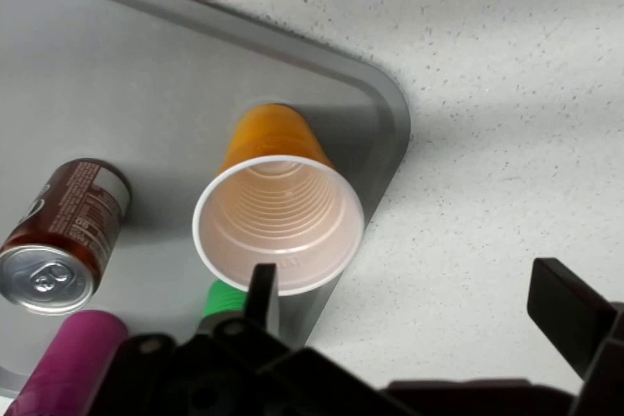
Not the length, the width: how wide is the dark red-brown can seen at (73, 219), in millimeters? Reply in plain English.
A grasp on the dark red-brown can seen at (73, 219) requires a jaw opening of about 54 mm.
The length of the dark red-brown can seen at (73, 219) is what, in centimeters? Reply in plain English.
Measured along its longest side, the dark red-brown can seen at (73, 219) is about 11.2 cm.
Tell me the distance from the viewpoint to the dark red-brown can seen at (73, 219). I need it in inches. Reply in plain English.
Looking through the camera, the dark red-brown can seen at (73, 219) is about 11.2 in away.
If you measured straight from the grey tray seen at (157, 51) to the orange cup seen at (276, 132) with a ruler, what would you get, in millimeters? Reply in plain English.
Between the grey tray seen at (157, 51) and the orange cup seen at (276, 132), the distance is 106 mm.
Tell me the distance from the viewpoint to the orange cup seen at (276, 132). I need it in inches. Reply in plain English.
The z-distance from the camera to the orange cup seen at (276, 132) is 10.8 in.
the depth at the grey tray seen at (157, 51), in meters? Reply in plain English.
Seen from the camera, the grey tray seen at (157, 51) lies at a depth of 0.307 m.
